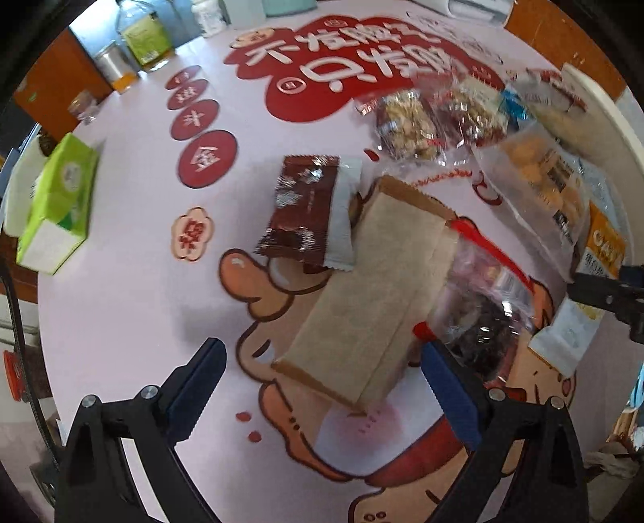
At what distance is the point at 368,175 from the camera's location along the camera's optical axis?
0.489 ft

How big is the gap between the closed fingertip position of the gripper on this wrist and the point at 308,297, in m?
0.02

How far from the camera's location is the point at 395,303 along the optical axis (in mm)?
114

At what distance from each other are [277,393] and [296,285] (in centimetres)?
6.1

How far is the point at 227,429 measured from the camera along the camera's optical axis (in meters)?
0.12

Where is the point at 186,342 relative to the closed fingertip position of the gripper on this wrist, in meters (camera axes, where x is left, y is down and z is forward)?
(0.082, 0.008, 0.001)

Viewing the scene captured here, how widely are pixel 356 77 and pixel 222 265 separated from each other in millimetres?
205

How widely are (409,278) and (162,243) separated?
0.16 metres

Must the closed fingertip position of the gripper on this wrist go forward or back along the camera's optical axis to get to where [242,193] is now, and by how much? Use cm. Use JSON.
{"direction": "forward", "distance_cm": 2.1}

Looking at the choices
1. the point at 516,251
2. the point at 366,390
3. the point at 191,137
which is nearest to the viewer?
the point at 366,390

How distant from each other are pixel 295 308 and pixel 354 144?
0.12 m

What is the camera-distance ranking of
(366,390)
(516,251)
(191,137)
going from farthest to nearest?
1. (191,137)
2. (516,251)
3. (366,390)

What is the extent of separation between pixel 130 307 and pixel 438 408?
212 millimetres

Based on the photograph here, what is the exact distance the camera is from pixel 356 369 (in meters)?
0.11

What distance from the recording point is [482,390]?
0.07 meters

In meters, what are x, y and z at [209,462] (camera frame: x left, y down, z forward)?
(0.070, 0.121, 0.112)

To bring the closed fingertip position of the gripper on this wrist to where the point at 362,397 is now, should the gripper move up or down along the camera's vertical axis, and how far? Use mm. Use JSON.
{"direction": "down", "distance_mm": 25}

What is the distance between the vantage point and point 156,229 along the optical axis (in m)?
0.15

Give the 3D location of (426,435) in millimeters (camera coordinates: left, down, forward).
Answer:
(-61, 93, 109)

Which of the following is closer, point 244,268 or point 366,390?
point 366,390

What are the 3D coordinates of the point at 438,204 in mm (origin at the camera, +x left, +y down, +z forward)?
(-68, -39, 128)

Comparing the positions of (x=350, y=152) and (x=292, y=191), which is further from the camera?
(x=350, y=152)

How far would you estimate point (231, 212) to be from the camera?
14.9 centimetres

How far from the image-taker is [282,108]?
17.1cm

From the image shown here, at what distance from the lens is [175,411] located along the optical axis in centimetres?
6.2

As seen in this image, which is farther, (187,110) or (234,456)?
(187,110)

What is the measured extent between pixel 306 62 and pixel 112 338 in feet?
1.03
